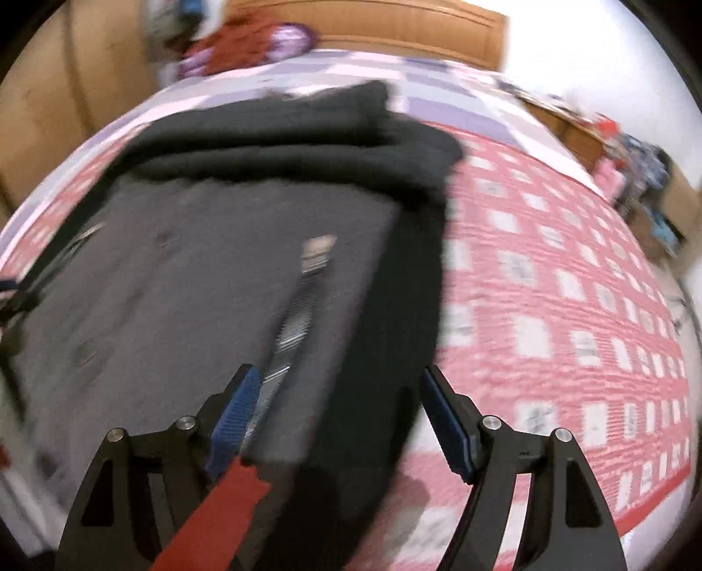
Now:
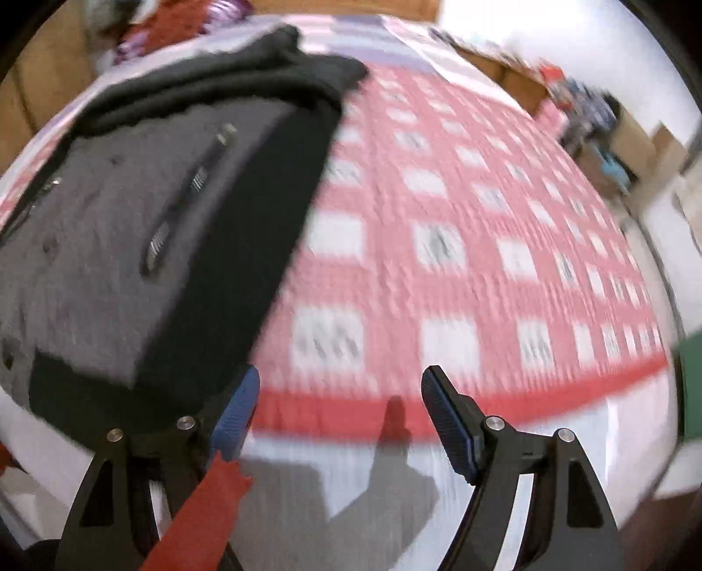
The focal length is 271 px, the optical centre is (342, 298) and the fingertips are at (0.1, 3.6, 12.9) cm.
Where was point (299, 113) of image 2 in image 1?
[404, 219]
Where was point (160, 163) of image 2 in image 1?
[234, 262]
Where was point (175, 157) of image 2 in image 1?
[255, 262]
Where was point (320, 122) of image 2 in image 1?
[428, 232]
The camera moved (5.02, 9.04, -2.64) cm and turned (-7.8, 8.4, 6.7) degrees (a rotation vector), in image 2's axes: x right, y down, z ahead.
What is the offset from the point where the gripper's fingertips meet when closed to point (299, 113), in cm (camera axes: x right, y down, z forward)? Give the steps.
In image 1: (404, 219)
Lens distortion: too large to triangulate
Estimated depth ≈ 23.0 cm
Right of the camera ≈ -4.5 cm
Down from the camera ≈ -19.0 cm
Offset = (right, down, depth) − fingertips = (-4.5, -19.0, 23.0) − (0.1, 3.6, 12.9) = (-4.6, -22.6, 10.1) cm
Would closing now pinch that exact spot? no
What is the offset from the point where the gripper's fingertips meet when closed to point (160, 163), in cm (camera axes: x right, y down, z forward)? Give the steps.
In image 1: (234, 262)
Lens distortion: too large to triangulate
Estimated depth ≈ 17.8 cm
Right of the camera ≈ -16.2 cm
Down from the camera ≈ -12.0 cm
Offset = (right, down, depth) − fingertips = (-16.2, -12.0, 17.8) − (0.1, 3.6, 12.9) = (-16.3, -15.6, 4.9) cm
Would closing now pinch that exact spot? no
